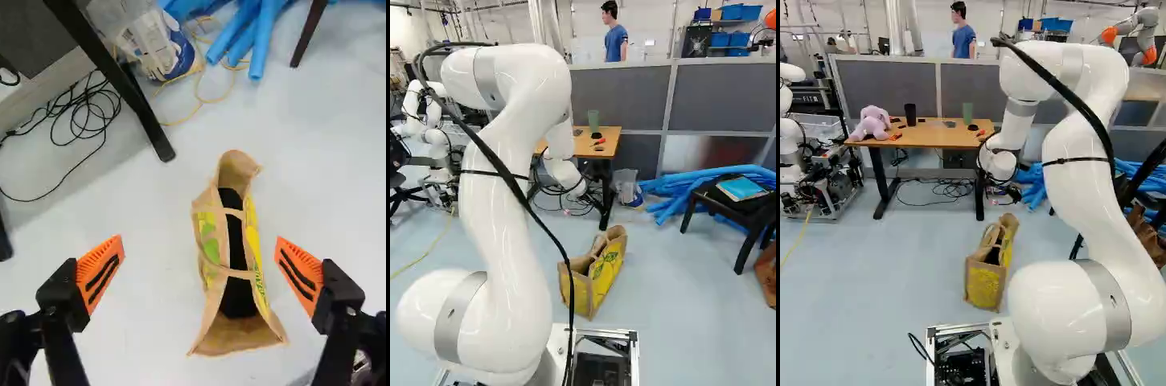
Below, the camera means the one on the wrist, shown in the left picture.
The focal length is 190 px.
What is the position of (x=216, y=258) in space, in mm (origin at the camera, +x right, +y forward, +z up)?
(60, 477, -166)

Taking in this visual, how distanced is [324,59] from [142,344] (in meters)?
1.37

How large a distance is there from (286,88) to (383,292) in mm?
845

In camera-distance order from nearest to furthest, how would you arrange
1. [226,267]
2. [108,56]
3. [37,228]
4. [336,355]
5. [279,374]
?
[336,355], [226,267], [108,56], [279,374], [37,228]

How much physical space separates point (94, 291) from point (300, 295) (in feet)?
0.48

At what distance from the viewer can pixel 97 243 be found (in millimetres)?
829

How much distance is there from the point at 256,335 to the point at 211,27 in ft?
3.97

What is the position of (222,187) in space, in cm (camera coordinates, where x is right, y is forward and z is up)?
(11.2, 71.1, 1.8)

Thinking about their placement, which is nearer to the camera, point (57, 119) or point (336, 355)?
point (336, 355)

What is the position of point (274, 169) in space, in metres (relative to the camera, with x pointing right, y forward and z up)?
(0.323, 0.753, 0.090)

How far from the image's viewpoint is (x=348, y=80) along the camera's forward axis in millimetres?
765

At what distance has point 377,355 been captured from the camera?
91 mm

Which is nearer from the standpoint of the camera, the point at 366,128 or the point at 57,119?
the point at 366,128

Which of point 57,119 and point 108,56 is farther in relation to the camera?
point 57,119

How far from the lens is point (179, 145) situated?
844mm

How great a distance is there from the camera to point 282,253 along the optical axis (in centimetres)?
16.2

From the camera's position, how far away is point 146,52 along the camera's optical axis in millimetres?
765

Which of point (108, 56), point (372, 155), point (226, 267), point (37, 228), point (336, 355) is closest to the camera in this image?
point (336, 355)

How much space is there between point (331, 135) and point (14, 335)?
948 millimetres

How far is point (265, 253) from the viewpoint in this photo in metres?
0.70

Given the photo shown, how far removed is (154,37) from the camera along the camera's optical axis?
2.368 feet

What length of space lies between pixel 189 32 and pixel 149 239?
0.97m

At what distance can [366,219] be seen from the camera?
66.2cm
